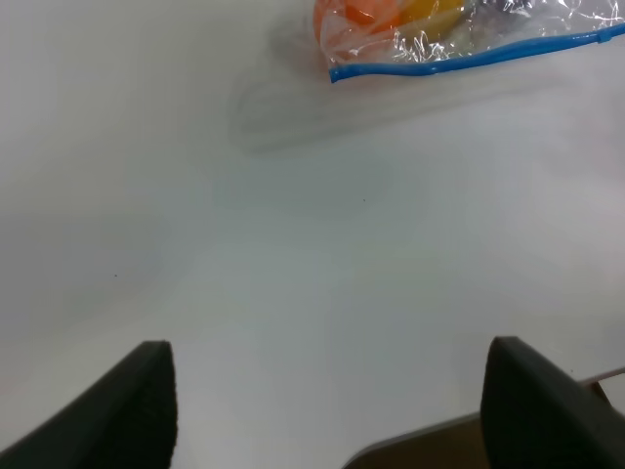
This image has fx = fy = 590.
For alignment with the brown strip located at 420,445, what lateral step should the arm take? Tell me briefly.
Roughly 6.0 cm right for the brown strip located at 420,445.
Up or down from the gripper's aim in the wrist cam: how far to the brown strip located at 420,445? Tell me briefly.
Moving 18.1 cm down aligns it.
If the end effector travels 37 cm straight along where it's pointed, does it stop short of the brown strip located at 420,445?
nope
